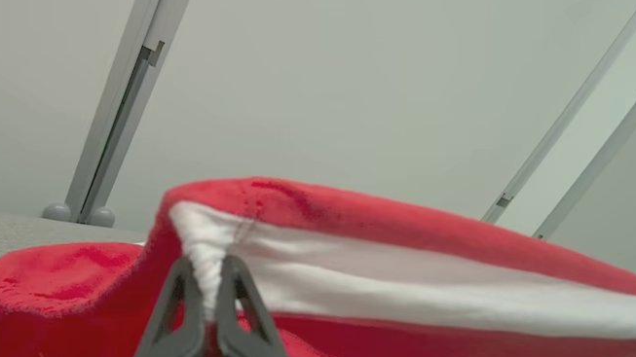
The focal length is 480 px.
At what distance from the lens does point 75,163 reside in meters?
0.618

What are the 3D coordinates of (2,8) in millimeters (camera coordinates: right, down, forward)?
(-340, -189, 477)

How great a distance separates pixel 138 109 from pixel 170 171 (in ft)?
0.394

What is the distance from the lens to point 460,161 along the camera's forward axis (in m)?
1.159

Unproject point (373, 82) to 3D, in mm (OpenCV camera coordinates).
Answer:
(91, -165, 881)

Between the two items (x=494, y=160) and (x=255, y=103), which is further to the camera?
(x=494, y=160)

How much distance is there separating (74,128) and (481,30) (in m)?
0.746

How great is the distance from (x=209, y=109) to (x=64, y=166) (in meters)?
0.227

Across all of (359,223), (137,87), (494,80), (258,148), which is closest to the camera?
(359,223)

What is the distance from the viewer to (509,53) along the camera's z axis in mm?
1057

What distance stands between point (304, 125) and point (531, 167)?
0.686 m

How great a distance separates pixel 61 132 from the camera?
0.585 metres

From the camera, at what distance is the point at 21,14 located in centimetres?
49.3

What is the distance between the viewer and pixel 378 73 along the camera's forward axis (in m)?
0.879

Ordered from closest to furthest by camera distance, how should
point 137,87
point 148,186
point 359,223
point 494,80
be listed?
point 359,223
point 137,87
point 148,186
point 494,80

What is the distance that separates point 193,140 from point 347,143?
0.309 meters

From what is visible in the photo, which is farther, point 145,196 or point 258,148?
point 258,148

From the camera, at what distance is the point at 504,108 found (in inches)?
45.11

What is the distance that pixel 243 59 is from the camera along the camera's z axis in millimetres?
708

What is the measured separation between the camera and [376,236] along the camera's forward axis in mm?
129

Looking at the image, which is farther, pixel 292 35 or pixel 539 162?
pixel 539 162

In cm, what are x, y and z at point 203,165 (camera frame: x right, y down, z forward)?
(-18.2, -2.0, 75.6)

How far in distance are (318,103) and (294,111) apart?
0.045m
